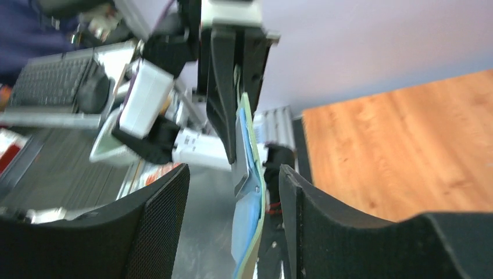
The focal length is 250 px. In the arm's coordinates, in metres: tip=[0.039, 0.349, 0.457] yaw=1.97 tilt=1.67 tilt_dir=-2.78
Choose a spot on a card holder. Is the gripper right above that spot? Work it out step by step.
Card holder: at (249, 192)
Where the gripper would land: (253, 206)
Offset right in the picture ≈ -0.004 m
Offset up in the picture ≈ 0.017 m
Picture right, in the arm's axes = (cos(yaw), sin(yaw)) = (cos(1.97), sin(1.97)) = (-0.389, 0.921)
Picture up, in the arm's axes = (-sin(yaw), cos(yaw)) = (-0.921, -0.389)
Move = offset right × picture right + offset up × picture up = -0.004 × (-0.389, 0.921) + 0.017 × (-0.921, -0.389) = (-0.014, -0.010) m
Goal = tip + move = (0.039, 0.349) + (-0.014, -0.010) = (0.025, 0.339) m
Distance to move = √((-0.014)² + (-0.010)²) = 0.017 m
Lined up (within 0.02 m)? 0.017 < 0.02, so yes
